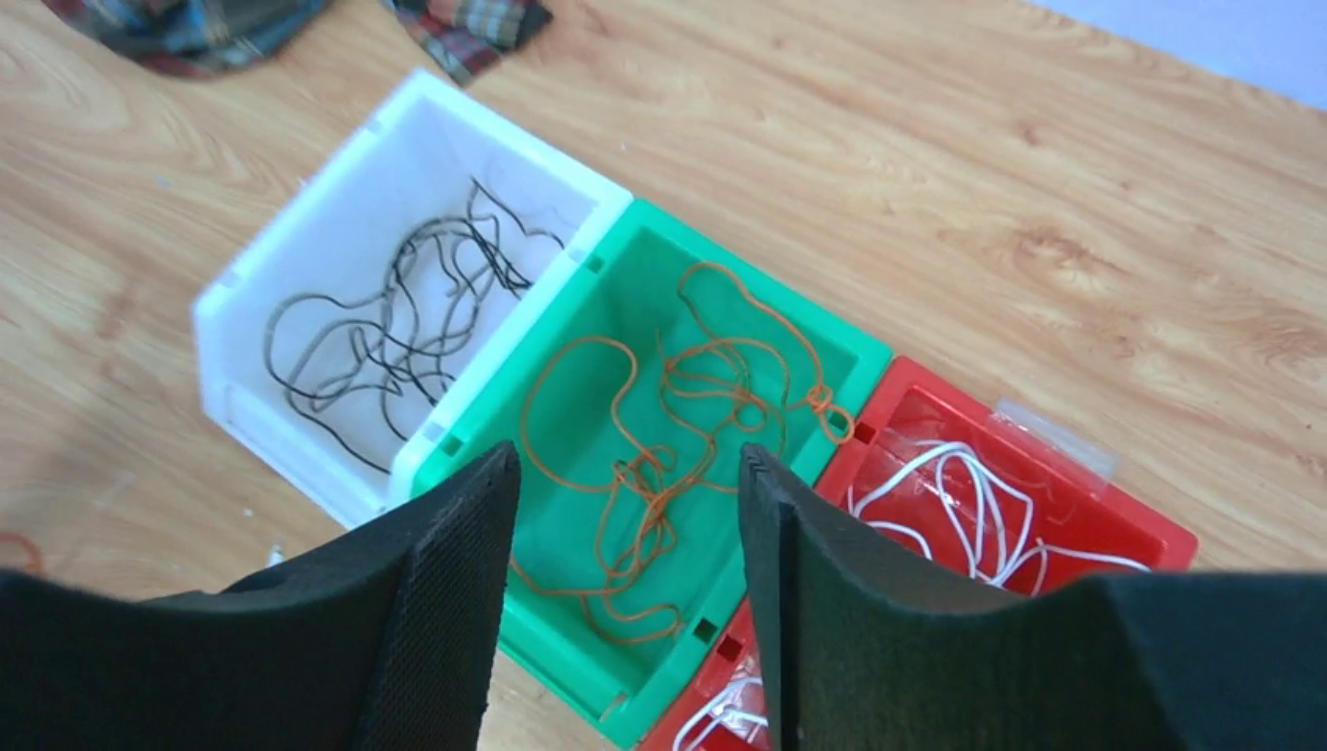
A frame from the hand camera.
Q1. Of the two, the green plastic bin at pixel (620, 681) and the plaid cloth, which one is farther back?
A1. plaid cloth

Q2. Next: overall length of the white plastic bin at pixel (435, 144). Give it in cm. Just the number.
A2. 18.2

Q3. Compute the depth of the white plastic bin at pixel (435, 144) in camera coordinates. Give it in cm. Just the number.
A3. 31.6

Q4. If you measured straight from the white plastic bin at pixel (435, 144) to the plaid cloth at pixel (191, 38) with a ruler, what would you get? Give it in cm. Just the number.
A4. 20.1

